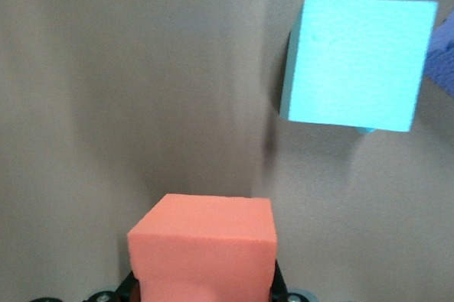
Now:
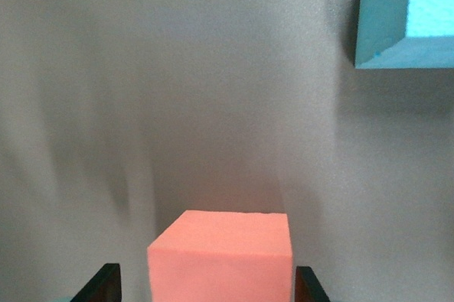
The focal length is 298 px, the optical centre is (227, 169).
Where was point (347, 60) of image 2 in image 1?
[274, 110]
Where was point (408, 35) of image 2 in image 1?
[290, 119]
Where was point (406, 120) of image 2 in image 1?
[316, 158]
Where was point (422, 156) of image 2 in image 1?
[327, 186]
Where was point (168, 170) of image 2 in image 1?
[135, 183]
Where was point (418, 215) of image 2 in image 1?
[321, 229]
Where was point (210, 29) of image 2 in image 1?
[171, 76]
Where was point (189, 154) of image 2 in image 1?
[152, 172]
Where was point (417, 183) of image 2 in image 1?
[322, 206]
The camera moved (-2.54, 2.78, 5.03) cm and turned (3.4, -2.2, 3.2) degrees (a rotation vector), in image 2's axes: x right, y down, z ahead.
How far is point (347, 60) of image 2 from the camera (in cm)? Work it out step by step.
Same point in image 1: (274, 110)
Lens distortion: small
With the camera's turn undone = (274, 110) rotated by (-3.4, 2.2, -3.2) degrees = (282, 125)
Disparity in x = 282 − 347 = -65 px
Pixels from centre = 282 − 227 = 55 px
Depth = (focal length × move right − pixels from centre × move ahead) ÷ disparity = (298 × (-2.54) − 55 × 5.03) ÷ (-65) = (-756.92 − 276.65) ÷ (-65) = -1033.57 ÷ (-65) = 15.9 cm
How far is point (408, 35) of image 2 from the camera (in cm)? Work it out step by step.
Same point in image 1: (290, 119)
Lens distortion: small
With the camera's turn undone = (290, 119) rotated by (-3.4, 2.2, -3.2) degrees = (299, 133)
Disparity in x = 299 − 408 = -109 px
Pixels from centre = 299 − 227 = 72 px
Depth = (focal length × move right − pixels from centre × move ahead) ÷ disparity = (298 × (-2.54) − 72 × 5.03) ÷ (-109) = (-756.92 − 362.16) ÷ (-109) = -1119.08 ÷ (-109) = 10.3 cm
